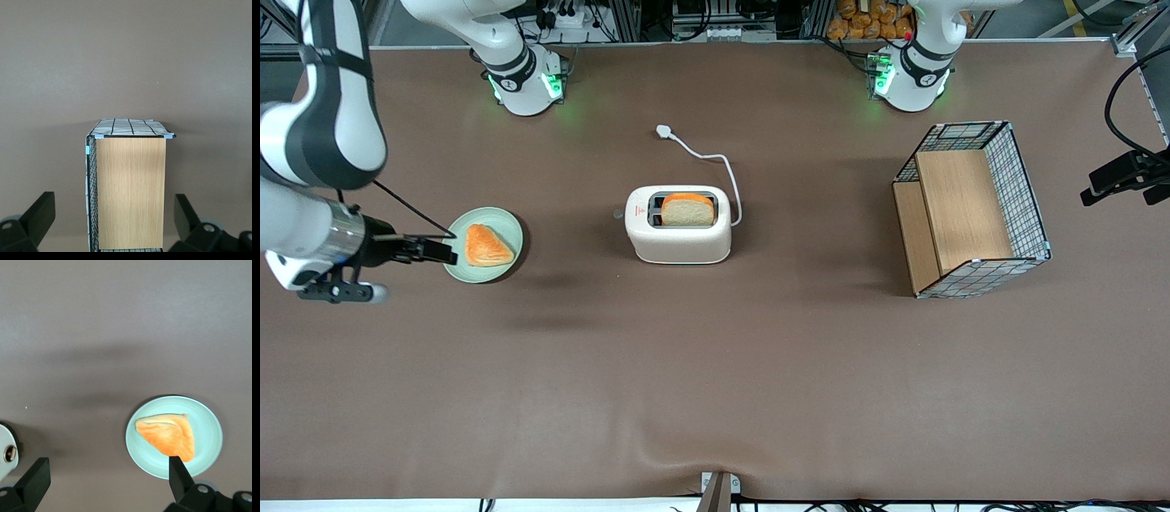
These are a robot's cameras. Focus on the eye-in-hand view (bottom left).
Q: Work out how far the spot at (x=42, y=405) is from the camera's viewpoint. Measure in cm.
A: 46.8 cm
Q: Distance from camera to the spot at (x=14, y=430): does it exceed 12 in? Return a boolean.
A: true
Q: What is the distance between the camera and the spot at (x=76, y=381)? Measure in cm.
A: 44.3 cm
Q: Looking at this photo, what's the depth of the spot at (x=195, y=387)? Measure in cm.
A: 41.8 cm
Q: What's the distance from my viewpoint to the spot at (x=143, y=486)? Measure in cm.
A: 49.7 cm
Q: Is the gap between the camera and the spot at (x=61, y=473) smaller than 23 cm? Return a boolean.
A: false
